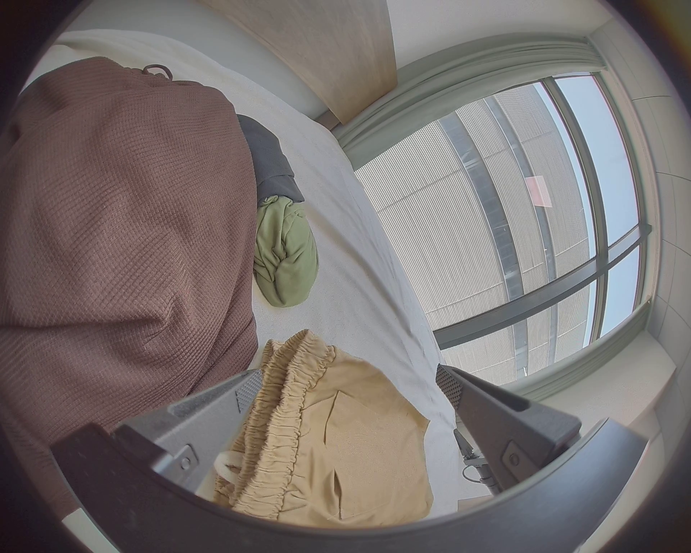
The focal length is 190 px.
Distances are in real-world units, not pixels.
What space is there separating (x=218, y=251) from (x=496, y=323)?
1.57m

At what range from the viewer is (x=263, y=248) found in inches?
6.99

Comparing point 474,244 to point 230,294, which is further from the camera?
point 474,244

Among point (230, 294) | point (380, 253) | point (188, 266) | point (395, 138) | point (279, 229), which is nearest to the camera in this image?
point (188, 266)

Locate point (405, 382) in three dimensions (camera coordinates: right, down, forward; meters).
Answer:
(0.150, 0.260, 0.411)

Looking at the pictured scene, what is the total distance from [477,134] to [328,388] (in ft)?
4.79

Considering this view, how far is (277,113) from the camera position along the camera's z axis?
1.198 feet

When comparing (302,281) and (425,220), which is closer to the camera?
(302,281)

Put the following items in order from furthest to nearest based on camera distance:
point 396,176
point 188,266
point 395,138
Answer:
point 396,176 > point 395,138 > point 188,266

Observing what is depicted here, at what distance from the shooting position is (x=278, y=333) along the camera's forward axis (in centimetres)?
18.4

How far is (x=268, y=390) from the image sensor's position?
116mm

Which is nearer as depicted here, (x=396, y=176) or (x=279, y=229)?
(x=279, y=229)

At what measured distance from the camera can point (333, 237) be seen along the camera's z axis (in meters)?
0.37

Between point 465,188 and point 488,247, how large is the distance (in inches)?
17.13

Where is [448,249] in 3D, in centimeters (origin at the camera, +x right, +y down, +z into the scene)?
(71.2, -19.1, 117.5)

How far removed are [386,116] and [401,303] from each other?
95.4 cm

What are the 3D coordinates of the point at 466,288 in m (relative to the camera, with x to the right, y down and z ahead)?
(0.918, 0.087, 1.259)

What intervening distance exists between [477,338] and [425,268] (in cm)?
66.4

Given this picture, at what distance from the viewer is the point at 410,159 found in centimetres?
102.6

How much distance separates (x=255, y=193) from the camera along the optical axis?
0.536ft

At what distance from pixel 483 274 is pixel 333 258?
1.33 metres

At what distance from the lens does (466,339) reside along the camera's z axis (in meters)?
1.19

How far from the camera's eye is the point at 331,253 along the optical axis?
1.118 feet
